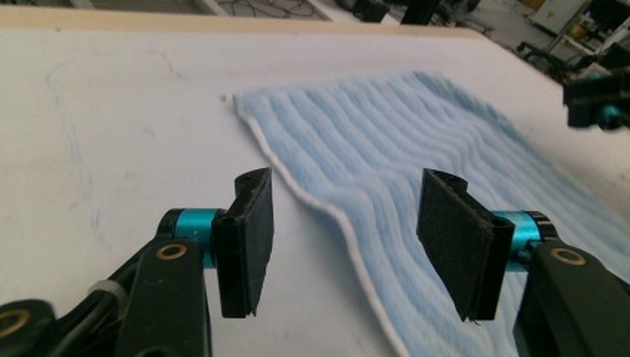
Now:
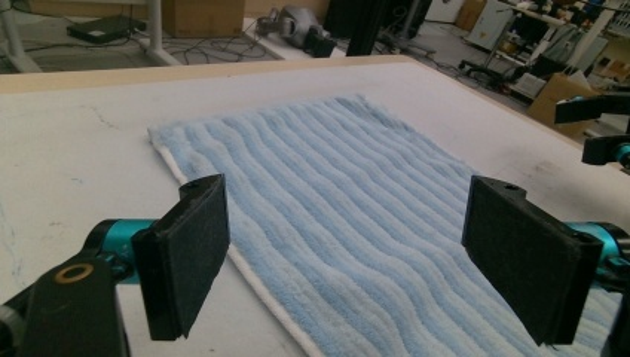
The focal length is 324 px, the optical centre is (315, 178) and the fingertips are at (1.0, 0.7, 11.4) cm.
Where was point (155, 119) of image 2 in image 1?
[224, 74]
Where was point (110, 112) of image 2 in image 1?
[179, 61]
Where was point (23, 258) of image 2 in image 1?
[100, 209]
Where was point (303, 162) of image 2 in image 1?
[395, 149]
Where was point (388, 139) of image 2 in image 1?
[470, 124]
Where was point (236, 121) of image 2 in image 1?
[320, 95]
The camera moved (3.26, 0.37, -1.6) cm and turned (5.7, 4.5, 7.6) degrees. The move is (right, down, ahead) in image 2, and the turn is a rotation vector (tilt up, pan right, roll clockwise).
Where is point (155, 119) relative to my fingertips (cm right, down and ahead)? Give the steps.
Same point in image 1: (224, 74)
Lens distortion: small
Corrected for the turn = (224, 74) rotated by (-5.7, -4.5, -7.6) degrees = (188, 121)
Shift in x = 188 - 155 = 33 px
Pixels from centre = 188 - 315 = -127 px
Depth = (focal length * move right - pixels from centre * move ahead) / shift = (324 * 3.26 - (-127) * (-1.6)) / 33 = (1056.24 - 203.2) / 33 = 853.04 / 33 = 25.8 cm
Right of the camera = (x - centre x) * depth / focal length = (155 - 315) * 25.8 / 324 = -12.7 cm
Down from the camera = (y - centre y) * depth / focal length = (119 - 178) * 25.8 / 324 = -4.7 cm
From the fingertips = (right, down, depth) - fingertips = (-12.7, -4.7, 25.8) - (1.0, 0.7, 11.4) = (-13.7, -5.4, 14.4) cm
Is that point where the fingertips would close? no
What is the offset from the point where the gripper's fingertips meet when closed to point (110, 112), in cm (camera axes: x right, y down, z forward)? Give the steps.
Same point in image 1: (179, 61)
Lens distortion: small
Corrected for the turn = (179, 61) rotated by (-5.7, -4.5, -7.6) degrees = (140, 113)
Shift in x = 140 - 110 = 30 px
Pixels from centre = 140 - 315 = -175 px
Depth = (focal length * move right - pixels from centre * move ahead) / shift = (324 * 3.26 - (-175) * (-1.6)) / 30 = (1056.24 - 280) / 30 = 776.24 / 30 = 25.9 cm
Right of the camera ≈ -16.5 cm
Down from the camera ≈ -5.4 cm
From the fingertips = (right, down, depth) - fingertips = (-16.5, -5.4, 25.9) - (1.0, 0.7, 11.4) = (-17.5, -6.1, 14.5) cm
Is that point where the fingertips would close? no
